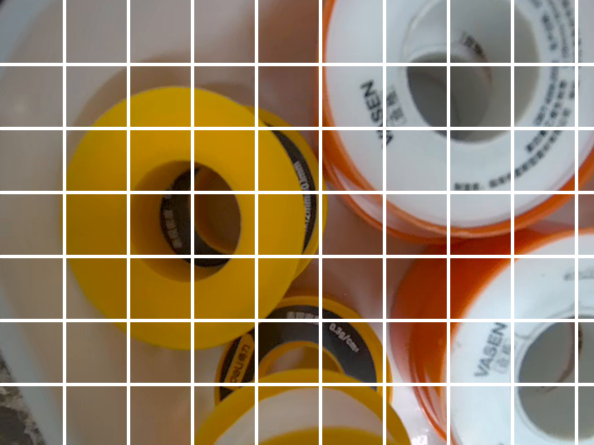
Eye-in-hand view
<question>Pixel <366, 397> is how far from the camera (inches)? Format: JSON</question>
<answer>{"result_in": 3.9}</answer>
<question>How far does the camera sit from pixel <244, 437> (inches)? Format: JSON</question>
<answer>{"result_in": 3.3}</answer>
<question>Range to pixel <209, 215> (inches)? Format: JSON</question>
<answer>{"result_in": 4.9}</answer>
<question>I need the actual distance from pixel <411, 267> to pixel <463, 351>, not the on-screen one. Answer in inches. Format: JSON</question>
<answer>{"result_in": 1.8}</answer>
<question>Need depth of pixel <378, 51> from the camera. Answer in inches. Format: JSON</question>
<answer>{"result_in": 3.8}</answer>
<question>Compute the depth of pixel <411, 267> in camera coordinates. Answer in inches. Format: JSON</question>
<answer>{"result_in": 5.7}</answer>
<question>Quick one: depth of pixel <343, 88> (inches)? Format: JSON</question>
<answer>{"result_in": 3.8}</answer>
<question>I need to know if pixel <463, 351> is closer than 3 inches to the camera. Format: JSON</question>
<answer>{"result": false}</answer>
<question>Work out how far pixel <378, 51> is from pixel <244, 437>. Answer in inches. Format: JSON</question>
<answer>{"result_in": 3.2}</answer>
